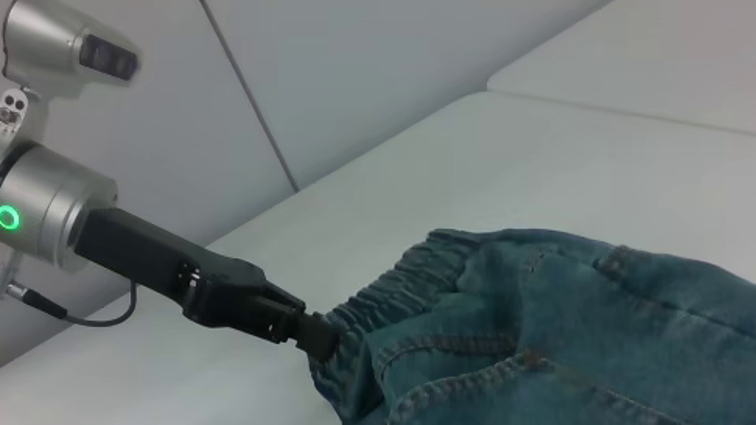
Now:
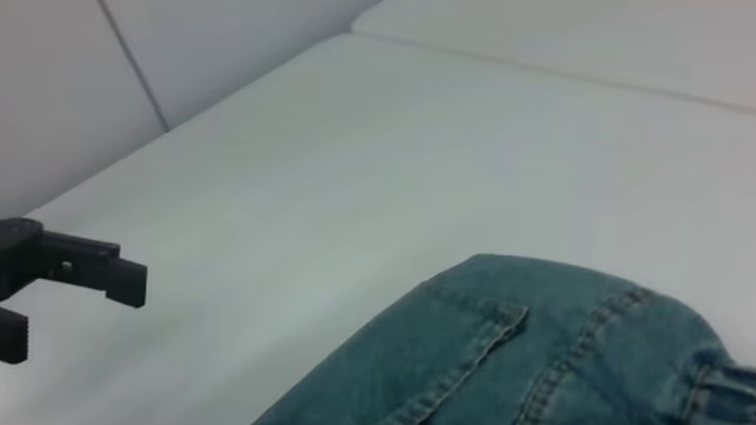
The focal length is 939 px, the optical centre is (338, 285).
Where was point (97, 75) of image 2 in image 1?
[230, 136]
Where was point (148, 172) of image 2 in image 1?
[277, 232]
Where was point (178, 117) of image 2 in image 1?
[307, 179]
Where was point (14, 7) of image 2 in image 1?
[152, 70]
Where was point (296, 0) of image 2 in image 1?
[430, 59]
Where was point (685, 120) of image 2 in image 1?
out of view
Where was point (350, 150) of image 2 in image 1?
[487, 211]
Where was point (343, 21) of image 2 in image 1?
[478, 78]
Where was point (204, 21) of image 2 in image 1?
[337, 81]
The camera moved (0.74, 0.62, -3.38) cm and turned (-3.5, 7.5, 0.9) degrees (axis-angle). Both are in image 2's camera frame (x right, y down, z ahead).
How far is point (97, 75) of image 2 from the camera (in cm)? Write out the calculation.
Match in image 1: (230, 136)
Lens distortion: small
With the camera's turn undone = (230, 136) rotated by (3.5, -7.5, -0.9) degrees = (98, 75)
Shift in x = 98 - 97 = 1 px, too small to triangulate
Depth ≈ 82.4 cm
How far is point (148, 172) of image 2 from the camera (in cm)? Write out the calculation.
Match in image 1: (277, 232)
Lens distortion: small
With the camera's turn undone = (277, 232) rotated by (3.5, -7.5, -0.9) degrees = (150, 175)
Shift in y = 175 - 172 = 3 px, too small to triangulate
Depth ≈ 81.7 cm
